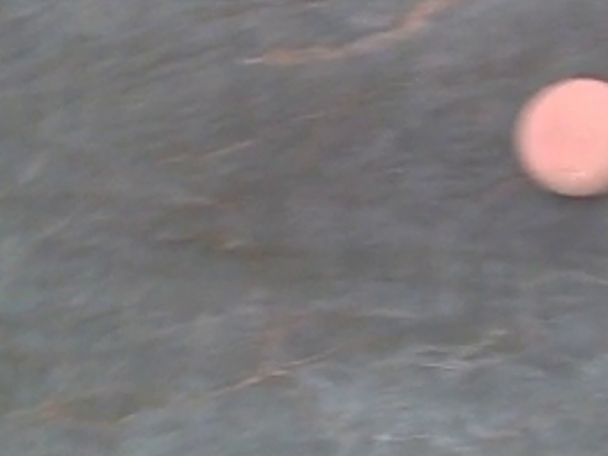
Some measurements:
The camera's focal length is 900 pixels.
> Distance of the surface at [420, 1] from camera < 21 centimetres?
no
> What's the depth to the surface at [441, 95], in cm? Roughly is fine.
approx. 41 centimetres
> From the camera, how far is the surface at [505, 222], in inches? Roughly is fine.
approx. 15 inches
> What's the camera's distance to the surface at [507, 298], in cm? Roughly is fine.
approx. 36 centimetres
